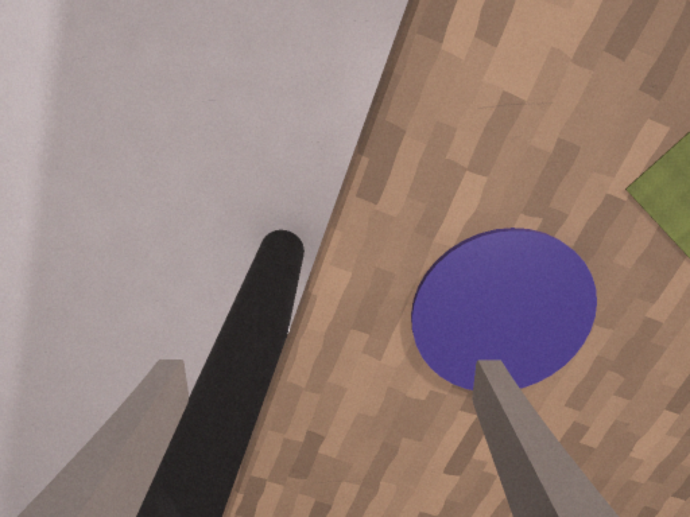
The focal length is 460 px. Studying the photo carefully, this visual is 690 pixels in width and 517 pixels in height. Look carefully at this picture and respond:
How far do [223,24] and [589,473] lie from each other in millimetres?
818

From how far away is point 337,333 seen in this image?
230 mm

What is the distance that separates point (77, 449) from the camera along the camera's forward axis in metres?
1.14

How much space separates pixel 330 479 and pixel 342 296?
118 millimetres

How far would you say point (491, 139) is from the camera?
19.5 cm

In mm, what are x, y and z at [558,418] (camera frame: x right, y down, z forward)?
(115, 86, 250)

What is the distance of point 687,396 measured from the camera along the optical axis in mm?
245

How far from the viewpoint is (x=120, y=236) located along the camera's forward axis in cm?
93.2

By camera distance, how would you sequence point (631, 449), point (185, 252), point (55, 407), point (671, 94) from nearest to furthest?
point (671, 94)
point (631, 449)
point (185, 252)
point (55, 407)

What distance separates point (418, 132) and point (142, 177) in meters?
0.82

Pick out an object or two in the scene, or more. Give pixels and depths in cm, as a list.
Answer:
- coaster [504, 306]: 22.0 cm

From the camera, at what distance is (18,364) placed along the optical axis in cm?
104.5

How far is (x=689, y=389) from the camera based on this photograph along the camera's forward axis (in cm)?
24.4

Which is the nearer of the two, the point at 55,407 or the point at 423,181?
the point at 423,181

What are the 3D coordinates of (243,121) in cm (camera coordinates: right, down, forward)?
(-18.7, -25.1, 85.1)

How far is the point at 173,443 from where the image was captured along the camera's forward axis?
0.41 meters

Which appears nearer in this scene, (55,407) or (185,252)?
(185,252)

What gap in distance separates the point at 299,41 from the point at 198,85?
0.20 meters
